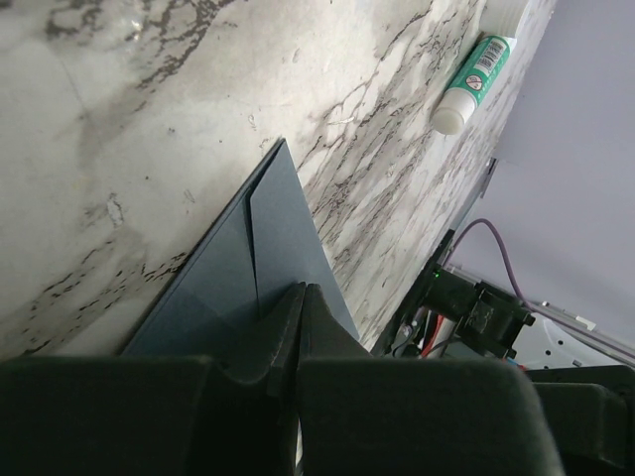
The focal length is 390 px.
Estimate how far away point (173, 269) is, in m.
0.084
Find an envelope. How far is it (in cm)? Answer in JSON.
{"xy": [261, 248], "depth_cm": 11.2}
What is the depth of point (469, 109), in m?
0.205
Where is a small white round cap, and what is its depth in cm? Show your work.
Pixel: (457, 106)
Edges: (439, 103), (467, 120)
Size in the image = √((467 - 439)² + (120 - 103)²) = 33 px
True size ≈ 1.7 cm
Distance from the camera = focal length × true size / size in the image = 390 × 1.7 / 33 = 20.1 cm
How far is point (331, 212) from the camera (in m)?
0.150
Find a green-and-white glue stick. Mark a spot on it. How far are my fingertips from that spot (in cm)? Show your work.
Where the fingertips would meet: at (303, 292), depth ≈ 14.9 cm
Green-and-white glue stick: at (472, 81), depth ≈ 20.7 cm
Ahead = object depth - fingertip depth = 20.7 - 14.9 = 5.8 cm
Right of the fingertips ≈ 8.8 cm
Down from the fingertips ≈ -10.5 cm
Straight-line distance = √(ahead² + right² + down²) = √(5.8² + 8.8² + (-10.5)²) = 14.9 cm
